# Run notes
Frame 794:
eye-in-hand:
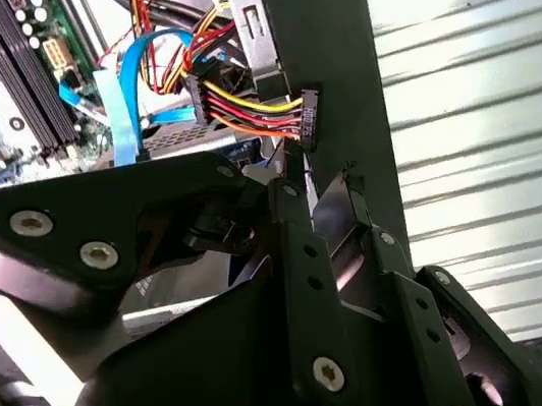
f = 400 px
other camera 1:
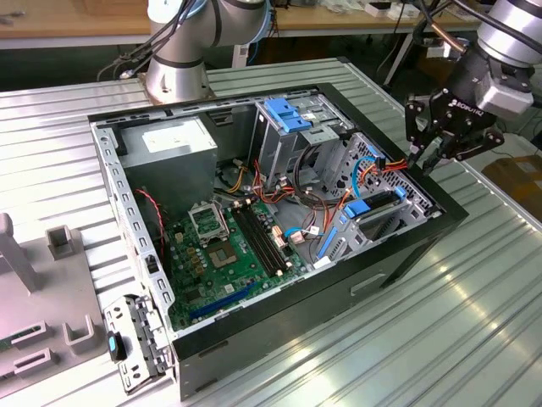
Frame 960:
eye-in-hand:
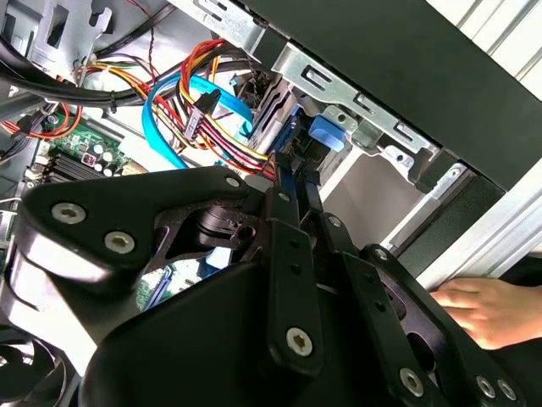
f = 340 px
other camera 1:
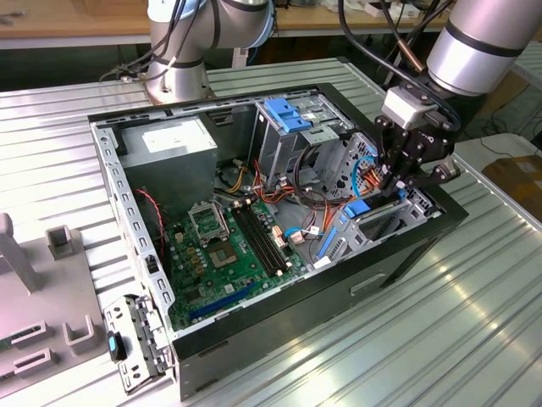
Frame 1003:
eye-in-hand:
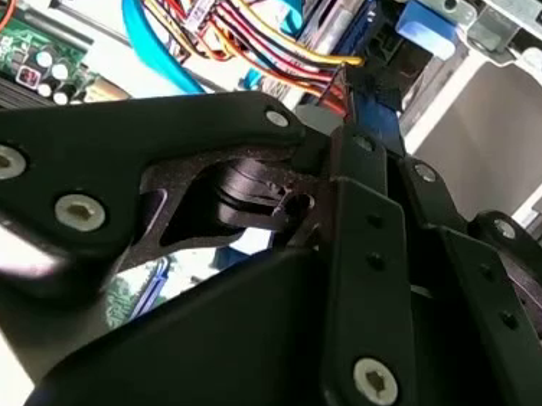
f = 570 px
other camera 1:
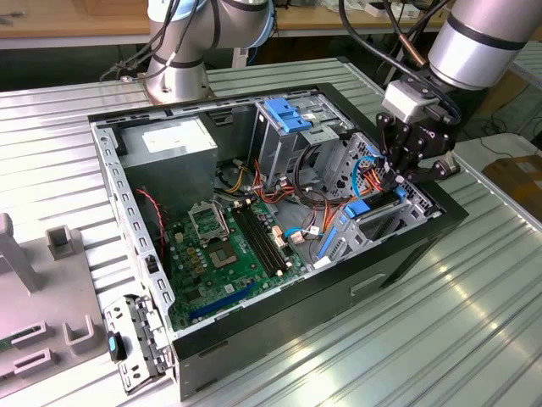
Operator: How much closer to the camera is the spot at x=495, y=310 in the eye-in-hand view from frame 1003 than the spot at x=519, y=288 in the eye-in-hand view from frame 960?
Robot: 313 mm
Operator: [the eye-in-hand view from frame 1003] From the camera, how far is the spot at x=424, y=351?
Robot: 83 mm
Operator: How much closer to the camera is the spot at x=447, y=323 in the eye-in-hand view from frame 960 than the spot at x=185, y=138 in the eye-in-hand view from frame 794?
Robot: 131 mm
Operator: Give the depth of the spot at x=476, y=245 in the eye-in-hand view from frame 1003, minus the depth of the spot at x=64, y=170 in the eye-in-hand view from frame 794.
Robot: -256 mm
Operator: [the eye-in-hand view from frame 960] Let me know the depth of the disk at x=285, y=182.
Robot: 133 mm
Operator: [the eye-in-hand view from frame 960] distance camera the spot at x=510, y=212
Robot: 366 mm
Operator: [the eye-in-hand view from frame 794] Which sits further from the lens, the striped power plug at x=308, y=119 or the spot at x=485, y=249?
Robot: the spot at x=485, y=249
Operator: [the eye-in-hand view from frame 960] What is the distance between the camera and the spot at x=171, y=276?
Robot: 372 mm
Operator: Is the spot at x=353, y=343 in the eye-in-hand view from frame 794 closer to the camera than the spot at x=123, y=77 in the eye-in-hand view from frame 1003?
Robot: yes
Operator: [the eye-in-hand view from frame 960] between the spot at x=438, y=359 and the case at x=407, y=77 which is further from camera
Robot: the case at x=407, y=77
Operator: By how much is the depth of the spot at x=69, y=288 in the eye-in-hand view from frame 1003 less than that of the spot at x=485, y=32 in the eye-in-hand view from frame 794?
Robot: 232 mm
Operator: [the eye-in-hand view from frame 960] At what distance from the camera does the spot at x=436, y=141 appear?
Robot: 142 mm
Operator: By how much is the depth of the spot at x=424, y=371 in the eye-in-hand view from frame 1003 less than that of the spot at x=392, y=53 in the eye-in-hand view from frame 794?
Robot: 235 mm
